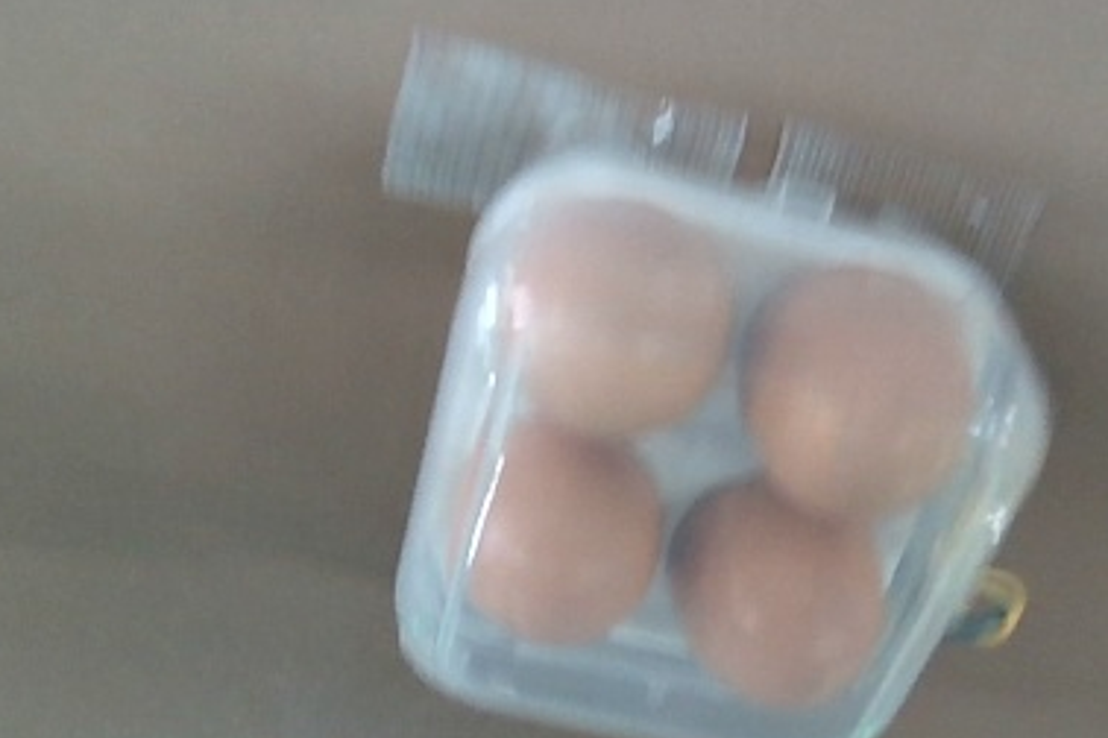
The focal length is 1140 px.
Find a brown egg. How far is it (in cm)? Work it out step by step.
Position in the image: (854, 379)
Endpoints: (858, 267), (858, 516)
Span in pixels = 516 - 267 = 249 px
Real span ≈ 4.6 cm
Distance from the camera = focal length × real span / span in pixels = 1140 × 4.6 / 249 = 21.1 cm
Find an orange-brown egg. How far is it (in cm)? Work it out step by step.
Position in the image: (619, 306)
Endpoints: (618, 200), (618, 434)
Span in pixels = 434 - 200 = 234 px
Real span ≈ 4.2 cm
Distance from the camera = focal length × real span / span in pixels = 1140 × 4.2 / 234 = 20.5 cm
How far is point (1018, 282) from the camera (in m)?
0.24
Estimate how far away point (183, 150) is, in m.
0.23
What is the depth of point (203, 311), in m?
0.24
